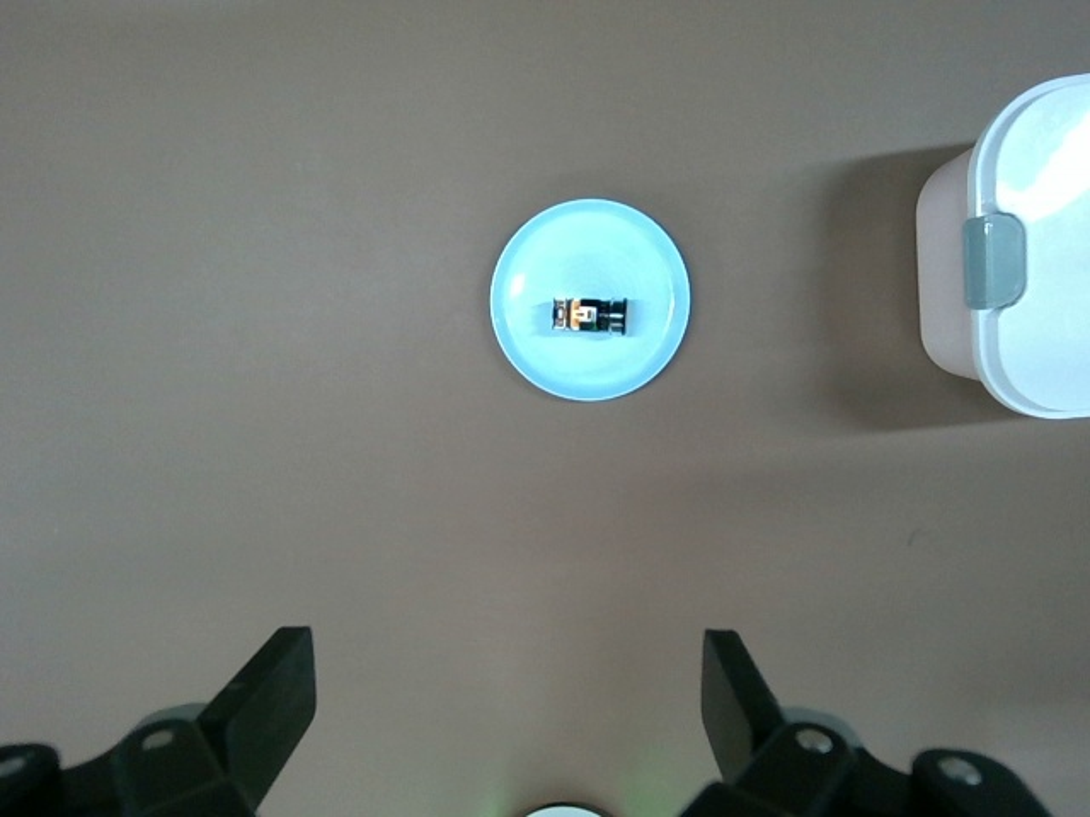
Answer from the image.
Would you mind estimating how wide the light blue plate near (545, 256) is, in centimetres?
18.7
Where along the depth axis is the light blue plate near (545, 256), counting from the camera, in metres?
0.622
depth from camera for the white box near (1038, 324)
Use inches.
18.4
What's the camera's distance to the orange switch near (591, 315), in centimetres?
60.2
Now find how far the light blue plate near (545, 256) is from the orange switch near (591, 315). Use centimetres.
7.5
